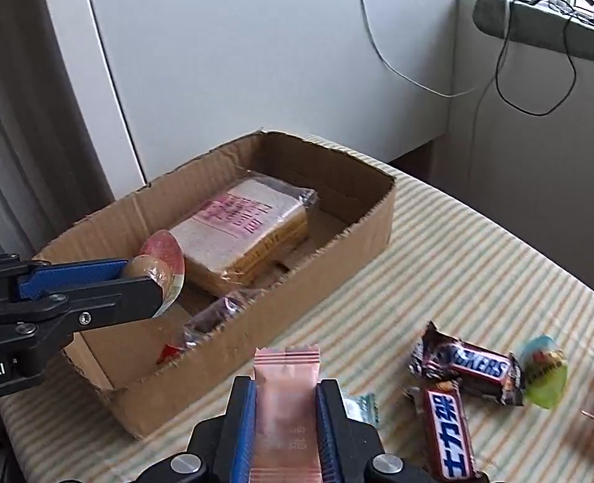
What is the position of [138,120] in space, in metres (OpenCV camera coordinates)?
(-0.160, -0.129, 0.359)

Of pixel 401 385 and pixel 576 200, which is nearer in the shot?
pixel 401 385

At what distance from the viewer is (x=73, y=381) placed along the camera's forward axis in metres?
0.24

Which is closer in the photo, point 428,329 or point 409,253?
point 428,329

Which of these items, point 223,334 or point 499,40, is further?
point 499,40

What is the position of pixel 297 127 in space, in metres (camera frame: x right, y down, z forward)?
(0.002, -0.157, 0.511)

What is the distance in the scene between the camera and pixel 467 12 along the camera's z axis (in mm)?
579

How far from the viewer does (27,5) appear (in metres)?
0.30

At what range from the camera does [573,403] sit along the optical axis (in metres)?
0.20

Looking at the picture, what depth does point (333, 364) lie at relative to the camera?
0.807 ft

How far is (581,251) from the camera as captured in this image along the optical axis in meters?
0.59

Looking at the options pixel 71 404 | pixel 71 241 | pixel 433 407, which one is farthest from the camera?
pixel 71 241

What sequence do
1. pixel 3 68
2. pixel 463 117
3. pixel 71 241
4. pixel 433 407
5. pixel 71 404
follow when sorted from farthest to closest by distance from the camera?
pixel 463 117 → pixel 3 68 → pixel 71 241 → pixel 71 404 → pixel 433 407

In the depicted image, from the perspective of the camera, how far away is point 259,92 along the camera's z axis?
0.44m

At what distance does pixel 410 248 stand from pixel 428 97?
474mm

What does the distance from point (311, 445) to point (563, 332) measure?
249 millimetres

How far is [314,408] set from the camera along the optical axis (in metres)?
0.11

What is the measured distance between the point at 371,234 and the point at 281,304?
0.09 meters

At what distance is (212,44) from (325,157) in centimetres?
18.1

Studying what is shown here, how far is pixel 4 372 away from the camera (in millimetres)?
84

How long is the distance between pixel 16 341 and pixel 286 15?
0.45 m

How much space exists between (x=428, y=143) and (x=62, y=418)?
0.82 metres

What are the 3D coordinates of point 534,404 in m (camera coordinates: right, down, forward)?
(0.163, 0.103, 0.207)
